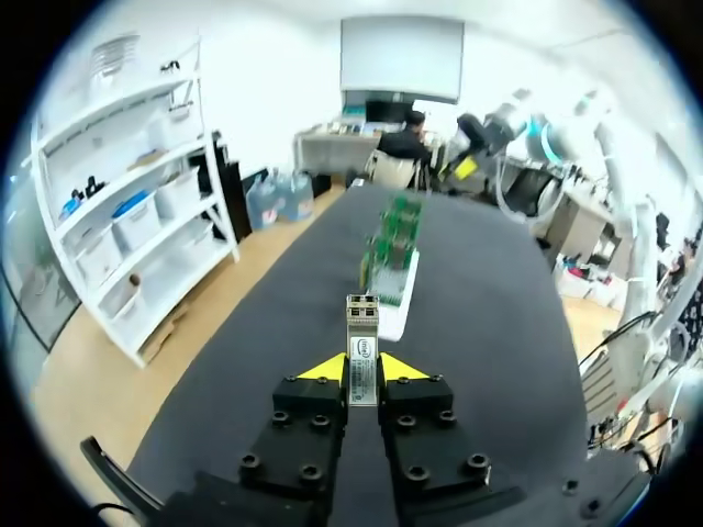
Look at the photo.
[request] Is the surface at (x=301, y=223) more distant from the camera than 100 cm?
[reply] Yes
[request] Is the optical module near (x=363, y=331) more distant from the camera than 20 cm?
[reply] No
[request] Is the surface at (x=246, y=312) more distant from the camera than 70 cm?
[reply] No
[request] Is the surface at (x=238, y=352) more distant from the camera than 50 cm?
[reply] No
